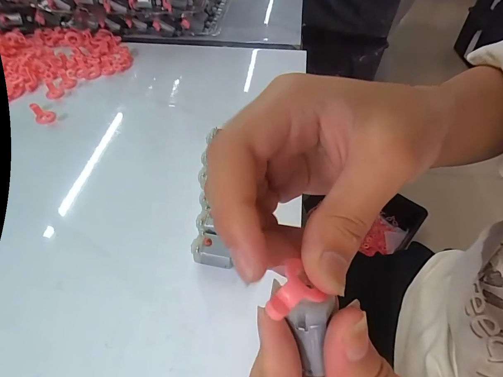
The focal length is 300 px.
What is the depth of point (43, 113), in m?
0.287
